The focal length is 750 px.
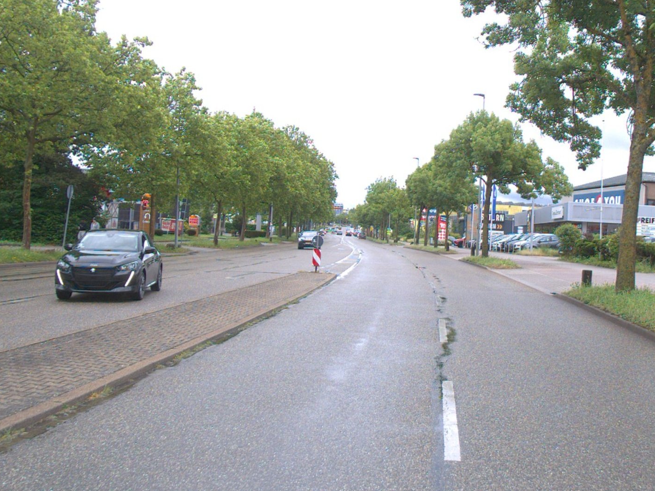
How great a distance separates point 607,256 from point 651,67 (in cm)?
2475

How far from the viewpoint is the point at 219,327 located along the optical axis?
1132cm

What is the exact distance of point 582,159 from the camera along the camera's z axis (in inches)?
801

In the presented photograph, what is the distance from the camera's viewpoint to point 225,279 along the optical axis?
895 inches

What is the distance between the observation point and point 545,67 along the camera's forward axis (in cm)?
1866

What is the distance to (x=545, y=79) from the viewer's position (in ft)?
61.0

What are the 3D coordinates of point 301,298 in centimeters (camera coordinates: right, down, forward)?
(-60, 115, 1717)

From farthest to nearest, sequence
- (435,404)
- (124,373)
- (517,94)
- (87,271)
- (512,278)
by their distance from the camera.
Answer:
(512,278), (517,94), (87,271), (124,373), (435,404)

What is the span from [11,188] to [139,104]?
2251 cm

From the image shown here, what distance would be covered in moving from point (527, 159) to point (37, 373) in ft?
119

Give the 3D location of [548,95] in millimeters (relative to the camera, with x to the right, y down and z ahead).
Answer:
(5741, -3705, 19162)

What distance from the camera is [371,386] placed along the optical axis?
25.0 feet

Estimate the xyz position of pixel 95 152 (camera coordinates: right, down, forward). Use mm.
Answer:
(-13456, -5183, 44296)

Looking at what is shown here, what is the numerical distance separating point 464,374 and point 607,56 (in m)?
13.4

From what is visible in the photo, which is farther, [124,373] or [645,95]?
[645,95]

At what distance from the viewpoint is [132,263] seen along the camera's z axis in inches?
634

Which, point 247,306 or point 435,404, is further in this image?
point 247,306

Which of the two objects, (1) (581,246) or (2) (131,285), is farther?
(1) (581,246)

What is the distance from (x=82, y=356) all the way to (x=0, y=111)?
89.1ft

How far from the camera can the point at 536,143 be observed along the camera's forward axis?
139 ft

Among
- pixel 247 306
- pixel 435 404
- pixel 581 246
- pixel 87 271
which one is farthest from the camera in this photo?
pixel 581 246

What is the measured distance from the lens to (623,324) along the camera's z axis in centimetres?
1348

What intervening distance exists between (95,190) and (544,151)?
29.2 metres
